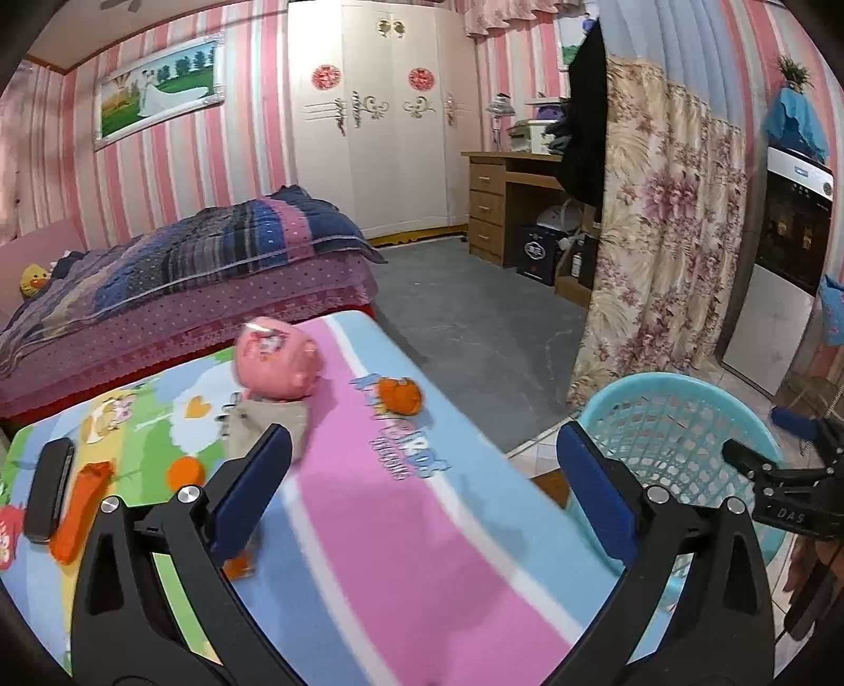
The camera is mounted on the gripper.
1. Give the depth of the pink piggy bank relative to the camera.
10.8 inches
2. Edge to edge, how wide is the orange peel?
1.6 inches
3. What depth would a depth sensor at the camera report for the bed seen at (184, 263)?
32.1 inches
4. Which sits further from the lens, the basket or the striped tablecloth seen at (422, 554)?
the basket
